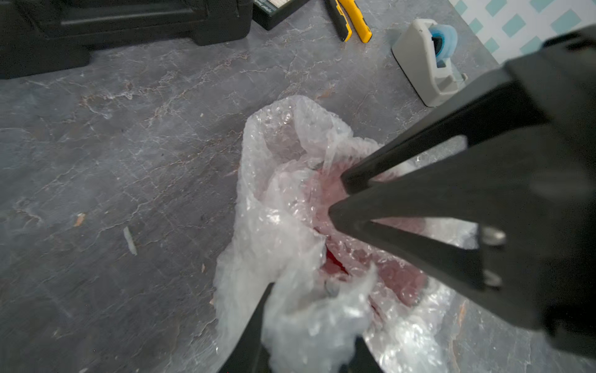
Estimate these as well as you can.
### Looking at the gripper, is the tape dispenser off to its left or its right?
Should be right.

### Still short of the tape dispenser after the jaws advance 13 cm straight ahead?
yep

